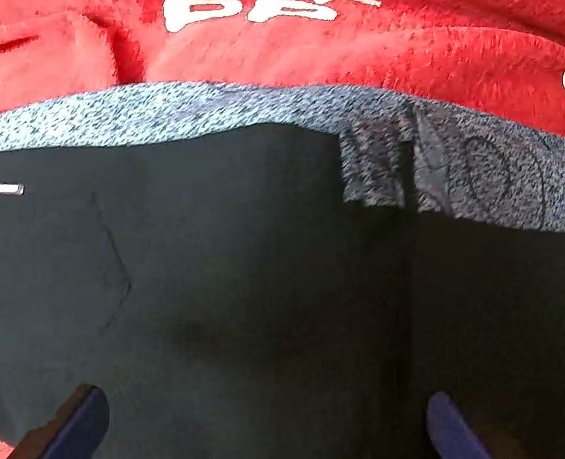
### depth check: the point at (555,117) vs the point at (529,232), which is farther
the point at (555,117)

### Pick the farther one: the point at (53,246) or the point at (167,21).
the point at (167,21)

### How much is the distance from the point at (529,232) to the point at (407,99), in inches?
3.2 inches

